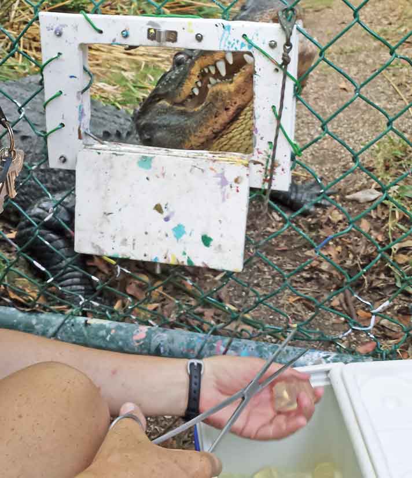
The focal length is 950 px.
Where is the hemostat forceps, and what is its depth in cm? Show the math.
Position in the image: (236, 396)
Edges: (154, 443), (308, 349)
Apparent size = sqrt((308 - 154)^2 + (443 - 349)^2) = 180 px
Actual size: about 16.9 cm
Distance from the camera = focal length * actual size / apparent size = 950 * 16.9 / 180 = 89.2 cm
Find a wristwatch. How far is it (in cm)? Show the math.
Position in the image: (194, 388)
Edges: (190, 419), (196, 359)
Apparent size = sqrt((196 - 190)^2 + (419 - 359)^2) = 60 px
Actual size: about 6.1 cm
Distance from the camera = focal length * actual size / apparent size = 950 * 6.1 / 60 = 96.6 cm
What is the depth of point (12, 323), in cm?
108.2
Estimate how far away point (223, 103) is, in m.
1.137
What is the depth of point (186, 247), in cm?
97.1
